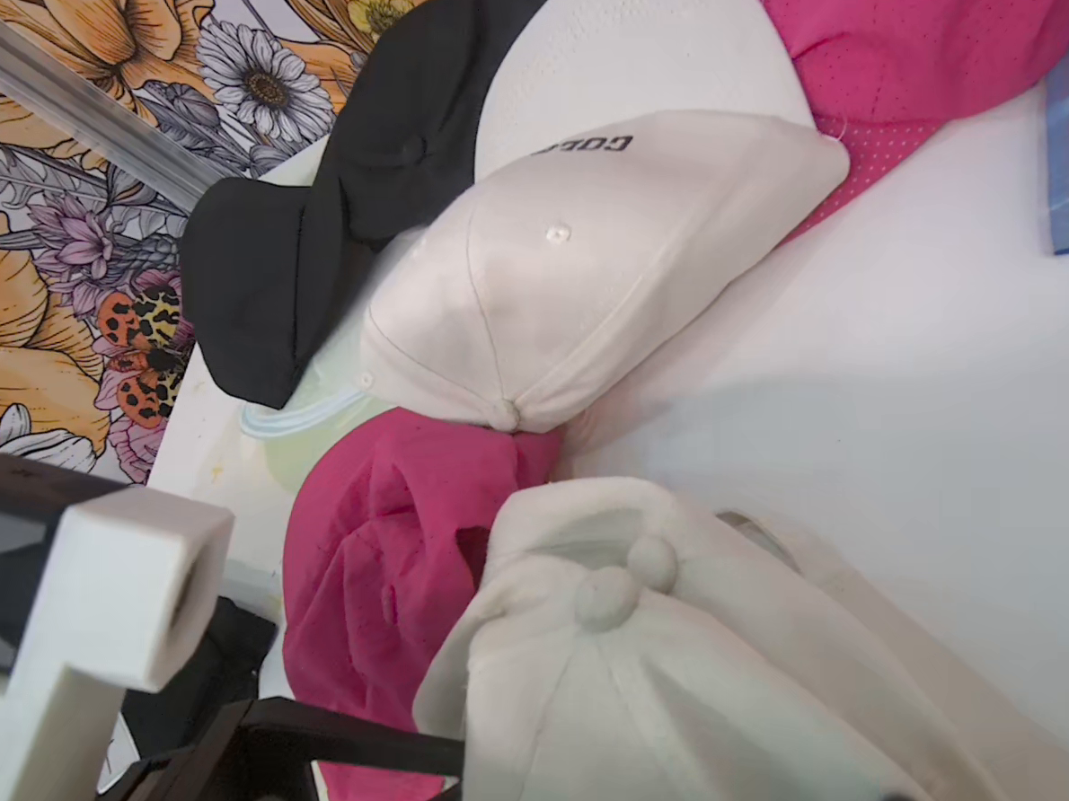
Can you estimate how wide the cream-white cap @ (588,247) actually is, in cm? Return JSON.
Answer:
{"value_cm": 8.6}
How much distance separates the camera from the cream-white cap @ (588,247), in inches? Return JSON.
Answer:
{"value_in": 8.6}
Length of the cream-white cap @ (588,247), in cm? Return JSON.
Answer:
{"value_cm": 18.5}
